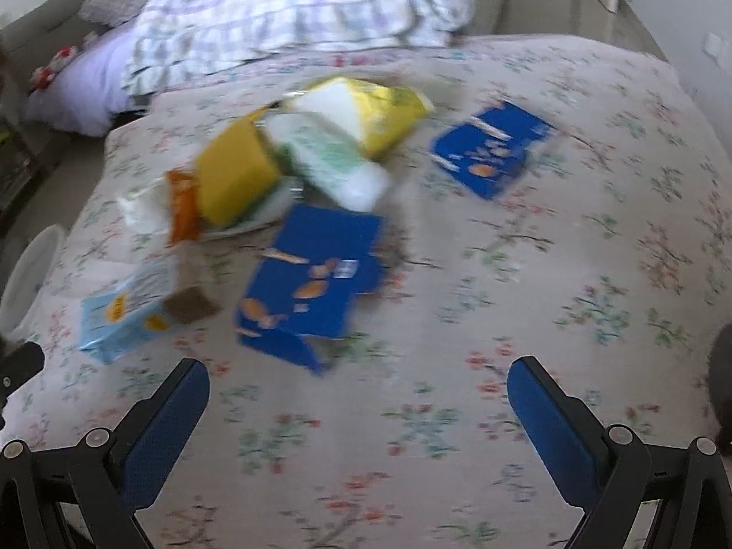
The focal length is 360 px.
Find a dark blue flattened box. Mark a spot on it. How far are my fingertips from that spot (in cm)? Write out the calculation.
Where the fingertips would meet: at (363, 357), depth ≈ 12.9 cm
Dark blue flattened box: at (312, 280), depth ≈ 21.4 cm
Forward = object depth - fingertip depth = 21.4 - 12.9 = 8.5 cm
Right of the fingertips ≈ -3.0 cm
Down from the fingertips ≈ -2.3 cm
Total distance = √(forward² + right² + down²) = √(8.5² + (-3.0)² + (-2.3)²) = 9.3 cm
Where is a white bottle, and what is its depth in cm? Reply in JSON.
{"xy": [335, 159], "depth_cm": 24.1}
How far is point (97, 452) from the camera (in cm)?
5.5
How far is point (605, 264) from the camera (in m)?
0.199
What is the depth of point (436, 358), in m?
0.192
